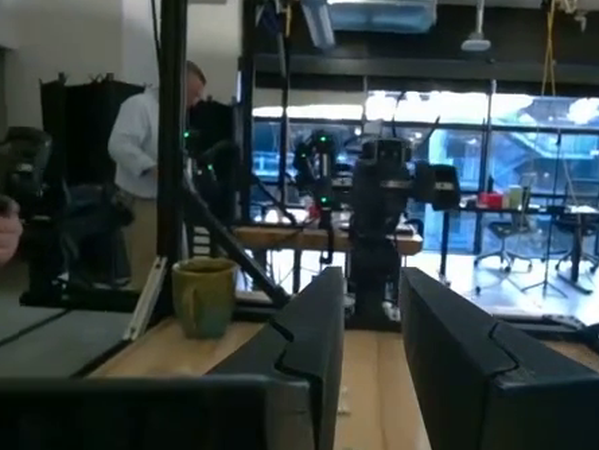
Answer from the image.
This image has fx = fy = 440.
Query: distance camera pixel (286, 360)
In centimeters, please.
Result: ~6.3 centimeters
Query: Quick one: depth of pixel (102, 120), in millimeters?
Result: ~3467 millimeters
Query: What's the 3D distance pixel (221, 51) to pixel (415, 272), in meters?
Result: ~3.915 meters
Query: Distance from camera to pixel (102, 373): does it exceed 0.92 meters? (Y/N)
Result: N
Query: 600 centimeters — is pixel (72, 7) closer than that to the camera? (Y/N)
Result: Y
